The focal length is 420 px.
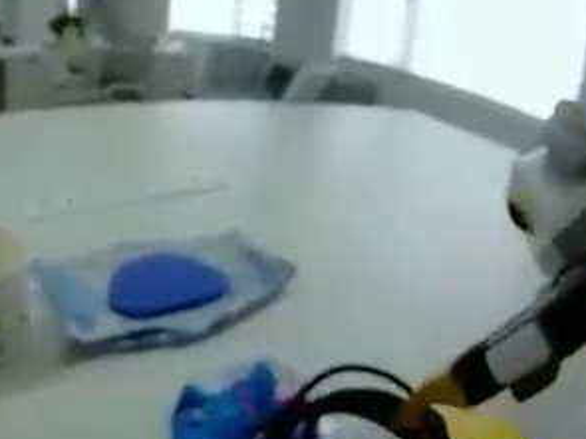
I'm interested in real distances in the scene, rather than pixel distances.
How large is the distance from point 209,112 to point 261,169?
468mm

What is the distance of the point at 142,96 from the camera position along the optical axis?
256.8cm

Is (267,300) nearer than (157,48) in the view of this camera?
Yes

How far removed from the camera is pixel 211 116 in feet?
3.415

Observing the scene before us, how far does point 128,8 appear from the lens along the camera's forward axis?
4.632 meters

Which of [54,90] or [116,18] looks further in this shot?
[116,18]

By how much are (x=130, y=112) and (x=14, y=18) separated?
507.2 centimetres

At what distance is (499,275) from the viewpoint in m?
0.531

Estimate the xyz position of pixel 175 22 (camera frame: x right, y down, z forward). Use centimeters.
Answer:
(-117.1, -216.4, 411.8)

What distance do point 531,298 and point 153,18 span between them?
4.891 m

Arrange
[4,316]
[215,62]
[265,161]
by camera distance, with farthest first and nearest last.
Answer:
1. [215,62]
2. [265,161]
3. [4,316]

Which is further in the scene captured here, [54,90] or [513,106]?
[54,90]

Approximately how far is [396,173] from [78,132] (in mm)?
656

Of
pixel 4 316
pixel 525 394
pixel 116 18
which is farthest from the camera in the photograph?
pixel 116 18

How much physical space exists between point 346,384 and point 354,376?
0.012 m

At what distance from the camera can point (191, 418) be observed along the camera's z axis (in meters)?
0.226

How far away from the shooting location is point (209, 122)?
0.985 meters

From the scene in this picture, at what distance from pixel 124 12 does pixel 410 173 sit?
517.2 centimetres

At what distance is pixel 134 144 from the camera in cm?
72.5

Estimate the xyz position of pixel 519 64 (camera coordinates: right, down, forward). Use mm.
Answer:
(1330, -851, 2025)

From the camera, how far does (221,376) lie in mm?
279

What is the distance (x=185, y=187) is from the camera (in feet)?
1.898

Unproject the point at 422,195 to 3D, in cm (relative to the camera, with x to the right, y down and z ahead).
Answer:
(24.6, -4.5, 77.2)
